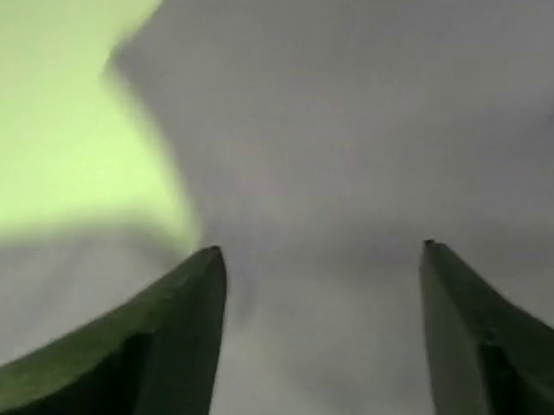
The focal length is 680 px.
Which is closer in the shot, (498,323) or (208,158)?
(498,323)

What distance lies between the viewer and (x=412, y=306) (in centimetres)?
23.4

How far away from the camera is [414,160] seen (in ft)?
0.73

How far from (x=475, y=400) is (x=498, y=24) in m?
0.14

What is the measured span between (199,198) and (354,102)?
77 mm

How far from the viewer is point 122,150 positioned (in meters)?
0.29

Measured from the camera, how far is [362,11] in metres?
0.22

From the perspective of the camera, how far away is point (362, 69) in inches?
8.90

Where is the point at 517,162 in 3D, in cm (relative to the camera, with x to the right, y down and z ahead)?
(7.5, -1.4, 20.6)

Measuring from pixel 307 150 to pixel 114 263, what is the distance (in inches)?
4.31

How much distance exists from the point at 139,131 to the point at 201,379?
0.17 metres

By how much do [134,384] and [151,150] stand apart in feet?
0.65

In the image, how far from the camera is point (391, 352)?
0.24m

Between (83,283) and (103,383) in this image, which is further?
(83,283)

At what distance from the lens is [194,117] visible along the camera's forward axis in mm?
265

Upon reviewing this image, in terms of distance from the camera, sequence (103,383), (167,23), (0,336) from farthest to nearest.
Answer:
(0,336) > (167,23) > (103,383)

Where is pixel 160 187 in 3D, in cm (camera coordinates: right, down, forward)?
(-4.7, -0.8, 28.0)

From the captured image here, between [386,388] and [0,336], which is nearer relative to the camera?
[386,388]

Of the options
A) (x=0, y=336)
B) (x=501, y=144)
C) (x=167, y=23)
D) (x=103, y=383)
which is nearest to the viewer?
(x=103, y=383)

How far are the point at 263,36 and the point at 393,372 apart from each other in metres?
0.13

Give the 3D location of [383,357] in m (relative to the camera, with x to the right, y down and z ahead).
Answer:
(0.038, 0.054, 0.244)

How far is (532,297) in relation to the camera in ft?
0.69

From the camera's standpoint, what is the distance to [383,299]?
0.783 feet
